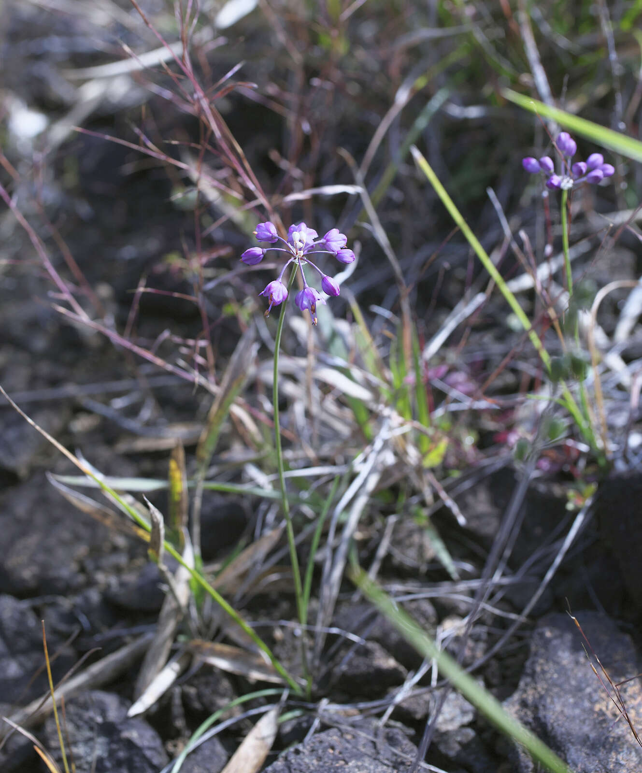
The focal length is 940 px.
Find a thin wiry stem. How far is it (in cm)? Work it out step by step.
Pixel: (281, 481)
Edges: (293, 268), (309, 692)
Size in the image = √((309 − 293)² + (692 − 268)²) = 424 px
Actual size ≈ 11.2 cm
Depth = focal length × actual size ÷ size in the image = 940 × 11.2 ÷ 424 = 24.8 cm
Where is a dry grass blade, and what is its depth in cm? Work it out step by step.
Pixel: (217, 421)
Edges: (196, 560), (247, 328)
Size in the image = √((247 − 196)² + (560 − 328)²) = 238 px
Actual size ≈ 7.7 cm
Depth = focal length × actual size ÷ size in the image = 940 × 7.7 ÷ 238 = 30.4 cm
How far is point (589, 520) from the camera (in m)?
0.29
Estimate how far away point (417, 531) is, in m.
0.30
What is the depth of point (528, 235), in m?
0.37
